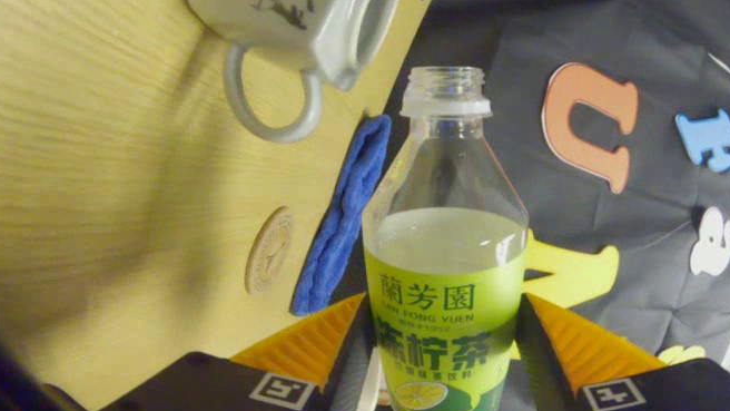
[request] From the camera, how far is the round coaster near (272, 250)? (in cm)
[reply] 32.3 cm
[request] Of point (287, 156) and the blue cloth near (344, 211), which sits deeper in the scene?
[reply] The blue cloth near (344, 211)
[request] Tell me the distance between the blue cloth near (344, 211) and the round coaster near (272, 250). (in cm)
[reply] 19.2 cm
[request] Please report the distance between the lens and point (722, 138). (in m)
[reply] 0.751 m
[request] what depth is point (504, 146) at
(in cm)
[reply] 73.2 cm
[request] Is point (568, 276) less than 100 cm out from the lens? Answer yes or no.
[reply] Yes
